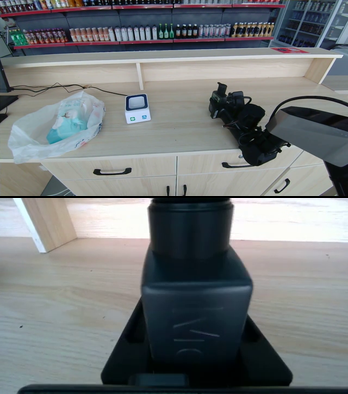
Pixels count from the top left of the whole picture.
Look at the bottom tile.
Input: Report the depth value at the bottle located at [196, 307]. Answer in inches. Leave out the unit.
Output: 2.4
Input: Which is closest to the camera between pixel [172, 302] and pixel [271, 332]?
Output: pixel [172, 302]
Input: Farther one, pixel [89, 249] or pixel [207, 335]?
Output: pixel [89, 249]
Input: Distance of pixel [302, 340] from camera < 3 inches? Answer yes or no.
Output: no
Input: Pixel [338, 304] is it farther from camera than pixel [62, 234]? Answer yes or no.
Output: no
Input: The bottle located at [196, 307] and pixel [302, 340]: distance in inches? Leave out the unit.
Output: 5.9
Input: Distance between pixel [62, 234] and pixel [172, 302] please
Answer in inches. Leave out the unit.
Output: 18.5
